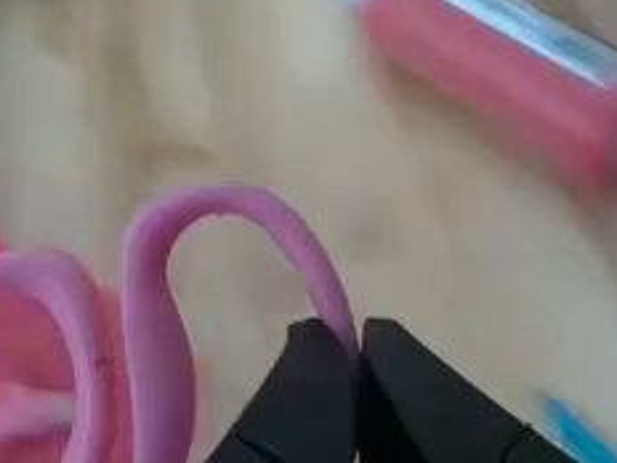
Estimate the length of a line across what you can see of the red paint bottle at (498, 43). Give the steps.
Physical size ≈ 4.5 cm
Edge pixels: (467, 103), (522, 0)
Size in the image = sqrt((522 - 467)^2 + (103 - 0)^2) = 117 px
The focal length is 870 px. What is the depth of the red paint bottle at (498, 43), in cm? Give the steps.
Depth = focal length * physical size / size in the image = 870 * 4.5 / 117 = 33.5 cm
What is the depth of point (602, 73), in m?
0.31
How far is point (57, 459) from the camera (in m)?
0.34
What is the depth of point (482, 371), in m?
0.31
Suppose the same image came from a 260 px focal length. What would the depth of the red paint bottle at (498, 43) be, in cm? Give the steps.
Depth = focal length * physical size / size in the image = 260 * 4.5 / 117 = 10.0 cm
